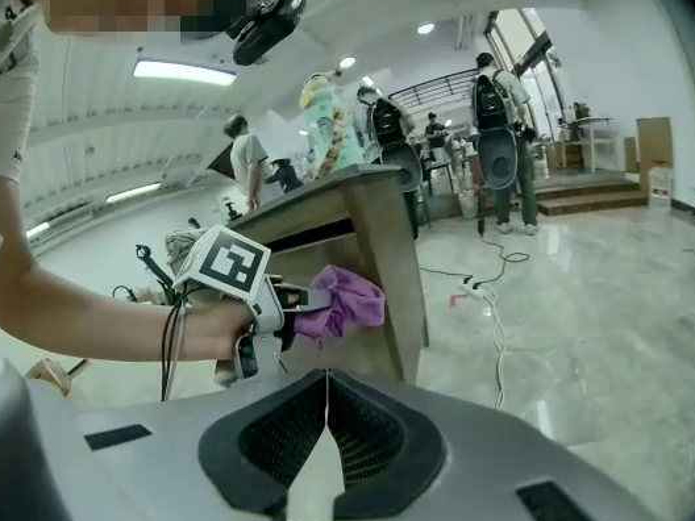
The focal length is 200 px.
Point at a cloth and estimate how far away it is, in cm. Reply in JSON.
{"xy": [358, 303], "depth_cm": 28.5}
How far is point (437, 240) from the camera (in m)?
1.881
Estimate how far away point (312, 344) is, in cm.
45.8
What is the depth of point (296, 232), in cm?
32.4
